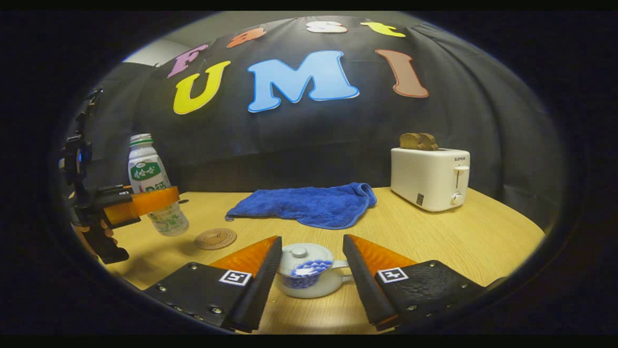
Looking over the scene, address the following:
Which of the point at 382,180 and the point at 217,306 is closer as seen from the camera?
the point at 217,306

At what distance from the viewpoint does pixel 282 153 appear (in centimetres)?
59.0

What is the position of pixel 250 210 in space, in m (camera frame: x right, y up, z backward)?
(-0.154, -0.107, -0.435)

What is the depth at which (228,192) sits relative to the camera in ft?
2.252

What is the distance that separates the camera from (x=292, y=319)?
0.111 m

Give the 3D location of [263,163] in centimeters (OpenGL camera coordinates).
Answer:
(-16.5, 4.7, -61.6)

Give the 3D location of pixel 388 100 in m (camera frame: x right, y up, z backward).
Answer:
(0.254, 0.268, -0.470)

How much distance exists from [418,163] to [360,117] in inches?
10.36

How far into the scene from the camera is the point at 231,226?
36.7 centimetres

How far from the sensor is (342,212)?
1.250 ft

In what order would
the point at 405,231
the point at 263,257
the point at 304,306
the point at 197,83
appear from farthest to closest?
the point at 197,83 > the point at 405,231 > the point at 304,306 > the point at 263,257

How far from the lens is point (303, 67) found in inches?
19.22

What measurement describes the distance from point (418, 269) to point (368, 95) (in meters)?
0.548

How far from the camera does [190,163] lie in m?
0.660

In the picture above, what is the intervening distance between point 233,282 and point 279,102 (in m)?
0.584

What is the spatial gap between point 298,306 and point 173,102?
0.980 m

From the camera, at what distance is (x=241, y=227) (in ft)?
1.200

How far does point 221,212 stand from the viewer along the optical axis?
1.511 feet

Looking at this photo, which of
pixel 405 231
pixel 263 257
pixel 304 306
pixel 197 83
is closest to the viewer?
pixel 263 257

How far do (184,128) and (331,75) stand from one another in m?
0.659

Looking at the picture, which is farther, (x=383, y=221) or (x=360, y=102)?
(x=360, y=102)

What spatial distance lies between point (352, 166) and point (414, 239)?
1.197 feet

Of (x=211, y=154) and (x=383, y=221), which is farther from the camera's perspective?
(x=211, y=154)
